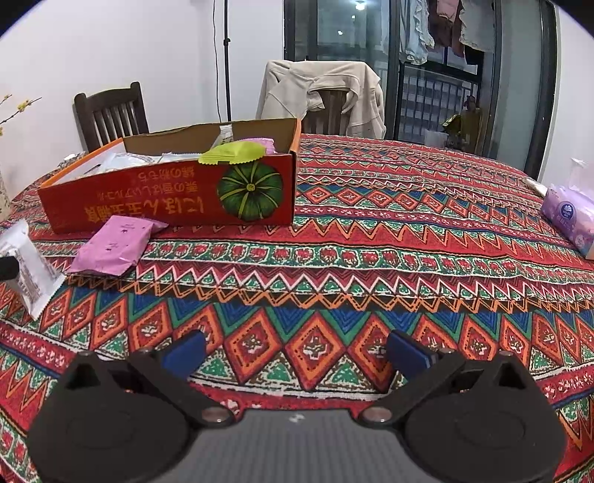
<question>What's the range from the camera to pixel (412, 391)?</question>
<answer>64 mm.</answer>
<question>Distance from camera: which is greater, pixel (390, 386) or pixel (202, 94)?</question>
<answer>Pixel (202, 94).</answer>
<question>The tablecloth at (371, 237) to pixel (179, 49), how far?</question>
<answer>1737 mm.</answer>
